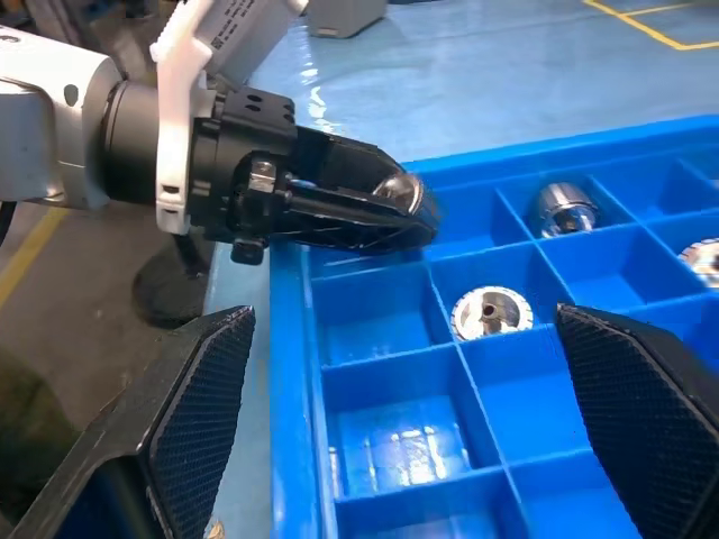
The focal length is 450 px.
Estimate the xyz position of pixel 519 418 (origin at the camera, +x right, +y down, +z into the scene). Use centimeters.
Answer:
(7.2, 6.3, 18.7)

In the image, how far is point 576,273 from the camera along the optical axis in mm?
226

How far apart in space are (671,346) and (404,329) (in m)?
0.151

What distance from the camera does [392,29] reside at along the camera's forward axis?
0.616 metres

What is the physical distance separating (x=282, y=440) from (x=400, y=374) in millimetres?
64

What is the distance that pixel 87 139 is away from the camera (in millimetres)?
158

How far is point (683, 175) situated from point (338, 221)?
0.670 feet

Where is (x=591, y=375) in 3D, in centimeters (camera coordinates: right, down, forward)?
(4.9, 2.1, 8.9)

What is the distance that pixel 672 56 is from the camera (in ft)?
1.509

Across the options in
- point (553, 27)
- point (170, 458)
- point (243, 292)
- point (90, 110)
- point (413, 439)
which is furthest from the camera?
point (553, 27)

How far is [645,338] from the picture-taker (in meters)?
0.076

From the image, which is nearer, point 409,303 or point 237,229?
point 237,229

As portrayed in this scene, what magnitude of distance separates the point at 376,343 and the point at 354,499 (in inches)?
3.63

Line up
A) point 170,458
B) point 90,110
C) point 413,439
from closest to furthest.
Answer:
1. point 170,458
2. point 90,110
3. point 413,439

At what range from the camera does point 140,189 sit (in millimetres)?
173

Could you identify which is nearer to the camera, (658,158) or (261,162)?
(261,162)

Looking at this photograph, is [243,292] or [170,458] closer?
[170,458]

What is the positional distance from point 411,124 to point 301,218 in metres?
0.272

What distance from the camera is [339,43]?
591 millimetres

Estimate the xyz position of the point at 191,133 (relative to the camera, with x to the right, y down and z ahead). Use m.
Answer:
(-0.057, -0.049, 0.157)

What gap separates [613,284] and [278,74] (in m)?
0.444

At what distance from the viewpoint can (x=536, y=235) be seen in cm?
24.3

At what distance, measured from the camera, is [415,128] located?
1.303 feet
